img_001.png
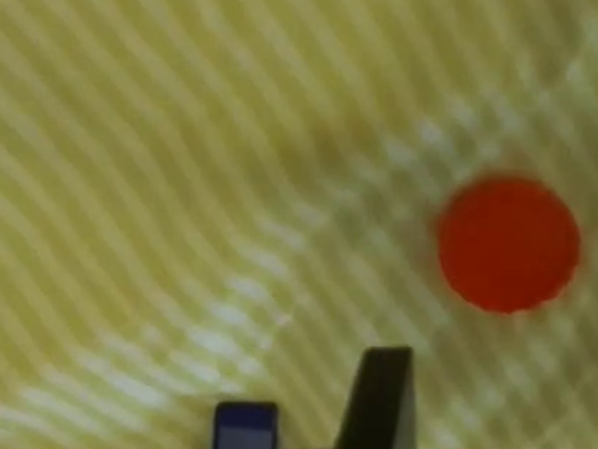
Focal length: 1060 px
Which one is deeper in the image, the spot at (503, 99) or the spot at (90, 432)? The farther one is the spot at (90, 432).
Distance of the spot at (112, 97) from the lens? 9.0 in, roughly.
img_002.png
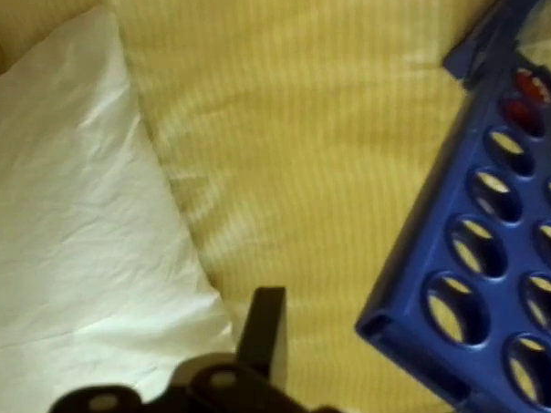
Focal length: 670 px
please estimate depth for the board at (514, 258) The board at (514, 258) sits about 9.4 in away.
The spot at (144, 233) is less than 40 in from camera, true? Yes.
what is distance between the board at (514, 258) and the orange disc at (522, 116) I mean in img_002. ~3.6 in
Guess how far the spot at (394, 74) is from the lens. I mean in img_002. 15.7 in or so.
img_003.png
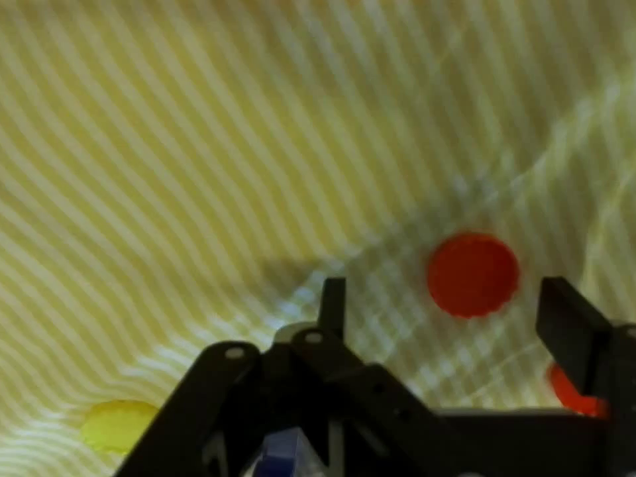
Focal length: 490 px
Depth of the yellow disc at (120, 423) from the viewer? About 8.0 in from the camera.
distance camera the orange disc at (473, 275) 6.4 in.
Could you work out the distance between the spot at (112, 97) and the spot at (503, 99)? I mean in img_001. I get 3.1 in.
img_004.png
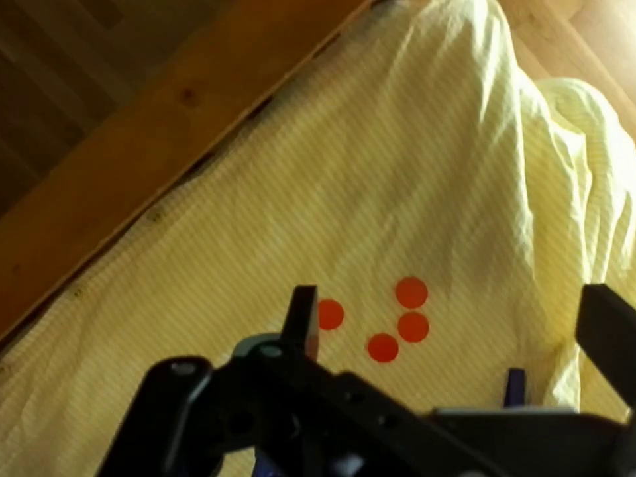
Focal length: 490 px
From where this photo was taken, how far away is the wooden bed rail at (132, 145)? Around 15.2 in.
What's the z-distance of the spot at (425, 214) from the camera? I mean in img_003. About 6.1 in.
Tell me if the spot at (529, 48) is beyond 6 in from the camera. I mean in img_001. Yes.
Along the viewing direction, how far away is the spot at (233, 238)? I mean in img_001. The spot at (233, 238) sits about 9.4 in away.
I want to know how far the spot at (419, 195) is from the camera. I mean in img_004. The spot at (419, 195) sits about 17.9 in away.
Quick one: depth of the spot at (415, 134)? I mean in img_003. It's 5.6 in away.
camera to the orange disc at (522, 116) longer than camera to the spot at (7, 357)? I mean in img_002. No.
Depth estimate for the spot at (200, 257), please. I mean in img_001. The camera is 9.5 in from the spot at (200, 257).
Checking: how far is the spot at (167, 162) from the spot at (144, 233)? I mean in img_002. Roughly 2.4 in in a straight line.
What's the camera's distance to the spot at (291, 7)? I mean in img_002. I'd estimate 15.8 in.
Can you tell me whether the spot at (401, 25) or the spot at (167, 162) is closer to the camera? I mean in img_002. The spot at (401, 25) is closer to the camera.
